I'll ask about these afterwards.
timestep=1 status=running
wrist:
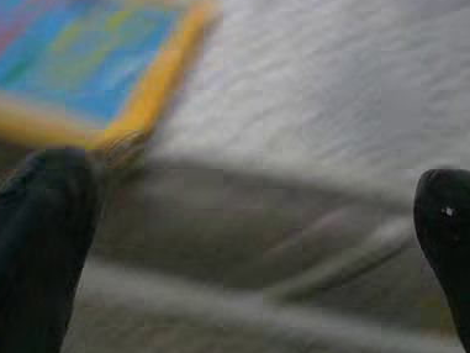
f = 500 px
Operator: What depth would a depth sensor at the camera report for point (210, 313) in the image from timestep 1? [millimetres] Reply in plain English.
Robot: The z-distance from the camera to point (210, 313) in the image from timestep 1 is 213 mm.
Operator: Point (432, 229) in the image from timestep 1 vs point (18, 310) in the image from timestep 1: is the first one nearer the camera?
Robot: No
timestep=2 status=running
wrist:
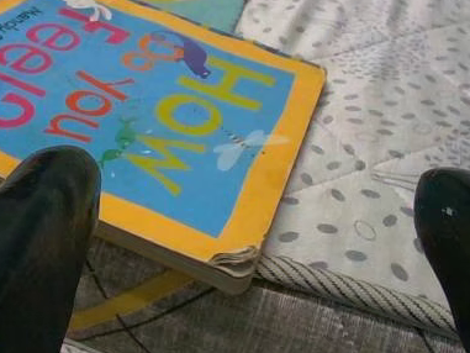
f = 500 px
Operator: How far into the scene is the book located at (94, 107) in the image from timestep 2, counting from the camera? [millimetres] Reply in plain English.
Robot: Seen from the camera, the book located at (94, 107) in the image from timestep 2 lies at a depth of 234 mm.
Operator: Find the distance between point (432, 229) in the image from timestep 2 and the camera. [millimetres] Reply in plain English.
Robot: Relative to the camera, point (432, 229) in the image from timestep 2 sits at a depth of 95 mm.
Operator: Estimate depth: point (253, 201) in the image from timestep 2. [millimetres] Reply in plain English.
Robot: In camera coordinates, point (253, 201) in the image from timestep 2 has a depth of 210 mm.
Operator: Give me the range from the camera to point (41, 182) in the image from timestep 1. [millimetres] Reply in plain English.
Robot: From where the picture was taken, point (41, 182) in the image from timestep 1 is about 80 mm away.
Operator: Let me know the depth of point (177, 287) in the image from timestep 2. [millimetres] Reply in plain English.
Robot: The distance from the camera to point (177, 287) in the image from timestep 2 is 200 mm.
